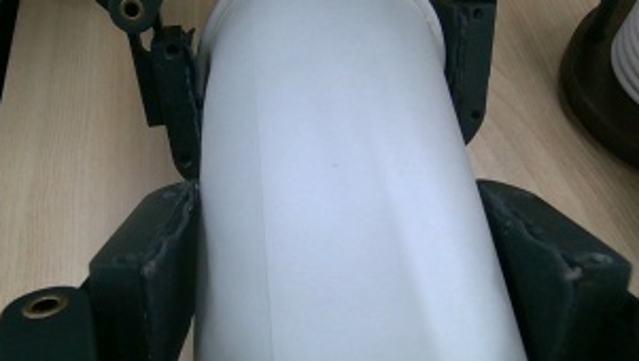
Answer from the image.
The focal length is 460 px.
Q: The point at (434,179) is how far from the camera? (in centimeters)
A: 7.5 centimeters.
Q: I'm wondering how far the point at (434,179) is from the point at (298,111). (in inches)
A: 1.0 inches.
